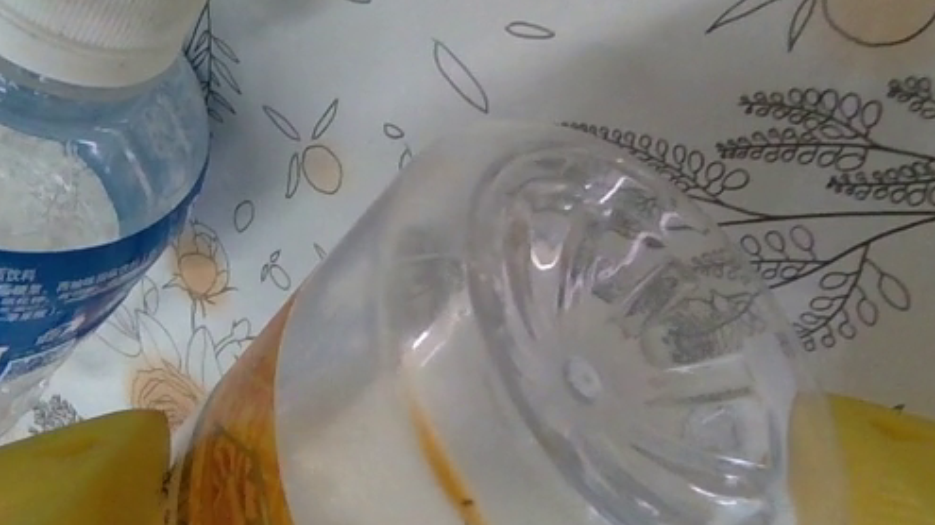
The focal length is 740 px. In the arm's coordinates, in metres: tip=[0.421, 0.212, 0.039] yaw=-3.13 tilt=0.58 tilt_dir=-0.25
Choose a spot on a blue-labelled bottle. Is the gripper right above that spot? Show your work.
Blue-labelled bottle: at (34, 125)
Going straight down, the gripper lands at: (479, 442)
Gap right in the picture ≈ -0.061 m
Gap up in the picture ≈ 0.038 m
Picture right, in the arm's axes = (cos(yaw), sin(yaw)) = (cos(-3.13), sin(-3.13)) = (-1.000, -0.012)
Picture up, in the arm's axes = (-sin(yaw), cos(yaw)) = (0.012, -1.000)
Move = gap right * picture right + gap up * picture up = -0.061 * (-1.000, -0.012) + 0.038 * (0.012, -1.000) = (0.061, -0.037) m
New position = tip + move = (0.421, 0.212) + (0.061, -0.037) = (0.482, 0.175) m
Length of the move = sqrt(0.061^2 + (-0.037)^2) = 0.071 m
Lined up (within 0.02 m)? 0.071 >= 0.02, so no
